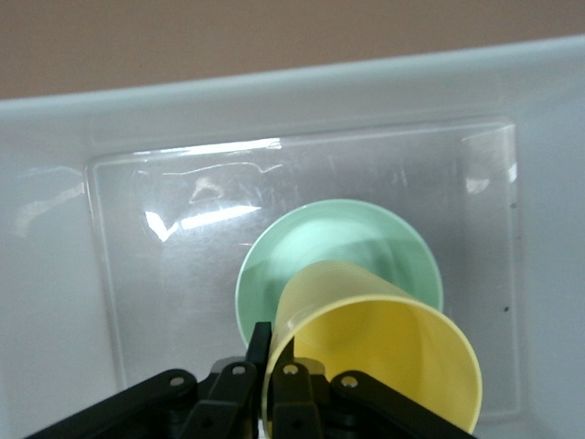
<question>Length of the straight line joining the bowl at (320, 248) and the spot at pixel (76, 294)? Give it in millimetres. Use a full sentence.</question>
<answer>The estimated distance from the spot at pixel (76, 294) to the bowl at (320, 248) is 166 millimetres.</answer>
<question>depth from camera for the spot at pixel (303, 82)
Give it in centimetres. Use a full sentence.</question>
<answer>The spot at pixel (303, 82) is at a depth of 14.7 centimetres.</answer>
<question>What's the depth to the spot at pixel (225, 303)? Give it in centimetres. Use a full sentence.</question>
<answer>The spot at pixel (225, 303) is at a depth of 25.5 centimetres.</answer>
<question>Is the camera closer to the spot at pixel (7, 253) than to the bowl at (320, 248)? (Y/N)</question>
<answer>Y</answer>
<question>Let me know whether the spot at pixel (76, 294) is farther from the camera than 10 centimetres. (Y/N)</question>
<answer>Y</answer>
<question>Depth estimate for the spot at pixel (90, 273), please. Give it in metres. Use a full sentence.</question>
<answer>The distance between the lens and the spot at pixel (90, 273) is 0.248 metres.</answer>
